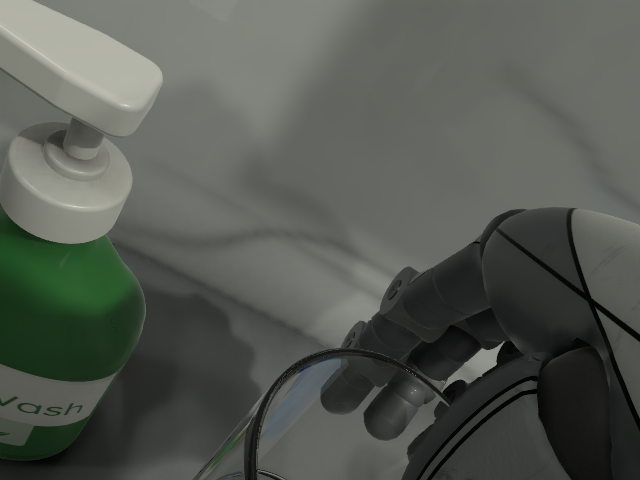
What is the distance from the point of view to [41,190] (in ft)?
0.486

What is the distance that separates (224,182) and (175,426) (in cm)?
11.2

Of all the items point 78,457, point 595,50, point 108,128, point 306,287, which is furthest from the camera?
point 306,287

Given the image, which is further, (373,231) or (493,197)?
(373,231)

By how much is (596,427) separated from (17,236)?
0.146 m

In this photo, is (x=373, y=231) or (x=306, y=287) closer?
(x=373, y=231)

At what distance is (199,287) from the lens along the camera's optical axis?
1.077 feet

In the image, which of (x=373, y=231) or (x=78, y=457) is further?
(x=373, y=231)

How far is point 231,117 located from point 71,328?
118 millimetres

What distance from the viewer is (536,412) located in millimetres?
80

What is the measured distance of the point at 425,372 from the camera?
0.201m

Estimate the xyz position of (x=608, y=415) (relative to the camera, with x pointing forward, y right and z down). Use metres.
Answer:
(0.076, 0.036, 0.022)

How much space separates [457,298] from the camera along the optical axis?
0.506 feet

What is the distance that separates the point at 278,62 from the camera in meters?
0.241

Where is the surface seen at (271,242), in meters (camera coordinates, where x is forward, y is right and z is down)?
(0.305, -0.024, 0.001)

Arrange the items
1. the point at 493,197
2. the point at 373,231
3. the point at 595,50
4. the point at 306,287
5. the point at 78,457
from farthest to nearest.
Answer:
the point at 306,287 → the point at 373,231 → the point at 493,197 → the point at 78,457 → the point at 595,50

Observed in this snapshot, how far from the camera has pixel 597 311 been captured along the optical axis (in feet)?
0.277

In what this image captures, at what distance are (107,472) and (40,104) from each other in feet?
0.522

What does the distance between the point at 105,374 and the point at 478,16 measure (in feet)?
0.579

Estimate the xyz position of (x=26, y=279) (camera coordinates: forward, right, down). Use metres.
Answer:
(0.167, -0.080, 0.011)

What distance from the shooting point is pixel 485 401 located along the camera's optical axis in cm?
8.6

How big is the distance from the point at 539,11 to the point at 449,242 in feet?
0.365

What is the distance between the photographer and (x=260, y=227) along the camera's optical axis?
299 mm
